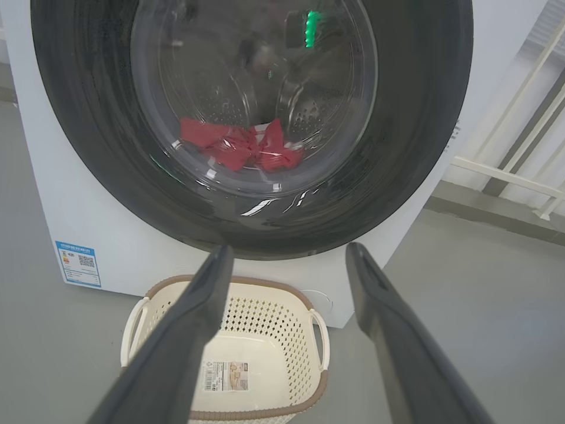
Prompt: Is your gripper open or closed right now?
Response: My gripper is open, with a gap between its two fingers.

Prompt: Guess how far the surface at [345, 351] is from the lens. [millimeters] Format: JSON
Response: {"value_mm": 614}

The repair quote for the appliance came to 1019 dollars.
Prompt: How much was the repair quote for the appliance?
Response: The repair quote was 1019 dollars.

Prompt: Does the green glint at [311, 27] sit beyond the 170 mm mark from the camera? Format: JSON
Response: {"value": true}

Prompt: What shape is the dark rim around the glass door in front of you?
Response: Round, like a ring

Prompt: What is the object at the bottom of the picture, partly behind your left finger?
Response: It is a cream-coloured basket with small holes, a brown rim and white handles.

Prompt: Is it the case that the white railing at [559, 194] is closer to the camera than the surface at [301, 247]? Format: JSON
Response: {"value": false}

